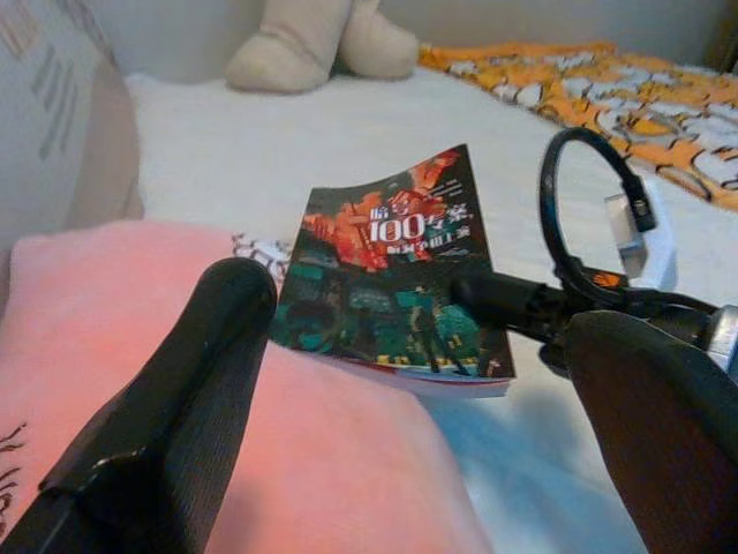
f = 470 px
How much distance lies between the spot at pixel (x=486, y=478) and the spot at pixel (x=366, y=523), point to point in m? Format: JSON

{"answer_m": 0.181}

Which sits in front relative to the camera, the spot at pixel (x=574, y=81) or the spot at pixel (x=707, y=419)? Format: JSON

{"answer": "spot at pixel (x=707, y=419)"}

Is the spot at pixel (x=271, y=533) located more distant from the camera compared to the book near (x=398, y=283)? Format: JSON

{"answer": false}

